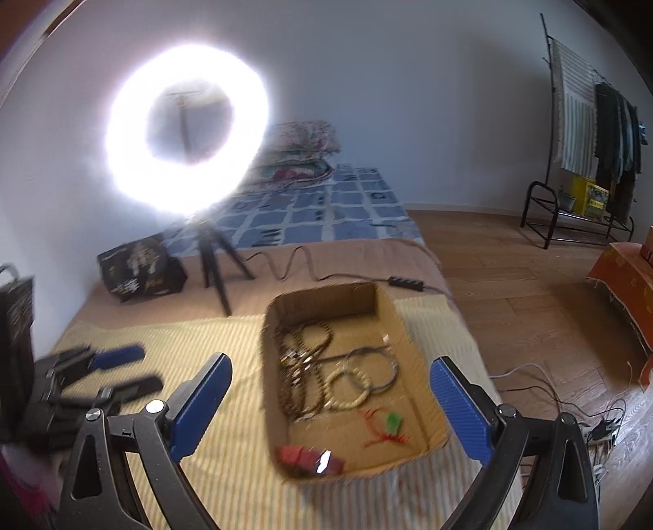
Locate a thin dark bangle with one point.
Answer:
(380,367)

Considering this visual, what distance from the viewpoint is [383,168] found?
1502mm

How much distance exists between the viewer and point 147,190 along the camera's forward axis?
1.034ft

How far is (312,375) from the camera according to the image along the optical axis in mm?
317

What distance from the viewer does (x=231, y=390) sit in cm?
30.3

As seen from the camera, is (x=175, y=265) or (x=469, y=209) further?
(x=469, y=209)

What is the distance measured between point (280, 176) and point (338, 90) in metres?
0.75

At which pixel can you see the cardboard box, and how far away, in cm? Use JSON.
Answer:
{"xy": [392, 322], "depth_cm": 33.3}

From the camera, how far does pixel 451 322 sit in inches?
14.67

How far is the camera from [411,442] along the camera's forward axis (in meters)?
0.23

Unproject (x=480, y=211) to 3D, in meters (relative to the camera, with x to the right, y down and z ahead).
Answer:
(1.156, -0.542, 1.599)

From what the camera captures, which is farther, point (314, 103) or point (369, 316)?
point (314, 103)

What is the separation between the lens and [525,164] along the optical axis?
130.1 centimetres

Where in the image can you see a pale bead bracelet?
(347, 387)

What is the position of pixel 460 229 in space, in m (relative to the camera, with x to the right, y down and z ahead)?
(0.814, -0.330, 1.374)

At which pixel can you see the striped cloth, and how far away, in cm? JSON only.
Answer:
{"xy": [229, 469], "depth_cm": 21.5}

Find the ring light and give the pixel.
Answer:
[186,131]

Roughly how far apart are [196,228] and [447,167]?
1.63 metres

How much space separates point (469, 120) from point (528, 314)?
4.256 ft

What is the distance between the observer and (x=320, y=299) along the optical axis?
0.38 m

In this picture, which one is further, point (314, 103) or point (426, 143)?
point (426, 143)

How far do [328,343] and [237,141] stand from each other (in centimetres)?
32.8

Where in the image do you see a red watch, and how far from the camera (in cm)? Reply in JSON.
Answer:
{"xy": [306, 457], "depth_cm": 18.3}
